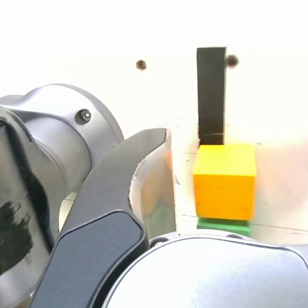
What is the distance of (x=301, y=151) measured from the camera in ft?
0.58

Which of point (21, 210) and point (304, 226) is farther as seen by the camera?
point (304, 226)

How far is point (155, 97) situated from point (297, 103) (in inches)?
4.00

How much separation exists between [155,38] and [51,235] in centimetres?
15.3

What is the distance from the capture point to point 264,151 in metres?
0.19

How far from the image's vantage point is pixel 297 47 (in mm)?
149

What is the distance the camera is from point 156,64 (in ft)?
0.59

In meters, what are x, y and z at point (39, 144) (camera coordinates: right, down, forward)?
(-0.076, -0.006, 0.171)

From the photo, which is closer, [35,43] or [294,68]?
[294,68]

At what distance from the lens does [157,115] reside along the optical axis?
199mm

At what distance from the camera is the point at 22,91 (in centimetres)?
22.8

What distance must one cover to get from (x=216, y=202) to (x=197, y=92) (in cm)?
8.0

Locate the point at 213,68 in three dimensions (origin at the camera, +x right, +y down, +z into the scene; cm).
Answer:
(4.1, -5.9, 17.0)

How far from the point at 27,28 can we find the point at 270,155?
211 millimetres

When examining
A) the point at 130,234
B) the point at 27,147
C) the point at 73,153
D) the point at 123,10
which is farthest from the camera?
the point at 73,153

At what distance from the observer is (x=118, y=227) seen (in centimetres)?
7.0

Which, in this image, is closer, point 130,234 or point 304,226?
point 130,234

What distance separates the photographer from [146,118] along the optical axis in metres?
0.20

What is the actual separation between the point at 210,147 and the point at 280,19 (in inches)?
3.73

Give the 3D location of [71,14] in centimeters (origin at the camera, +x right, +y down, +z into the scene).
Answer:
(-5.9, -10.1, 18.3)

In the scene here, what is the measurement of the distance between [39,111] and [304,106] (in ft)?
0.64

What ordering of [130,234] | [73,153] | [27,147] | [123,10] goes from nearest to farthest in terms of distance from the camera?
1. [130,234]
2. [27,147]
3. [123,10]
4. [73,153]

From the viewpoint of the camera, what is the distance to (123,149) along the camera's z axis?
100 mm
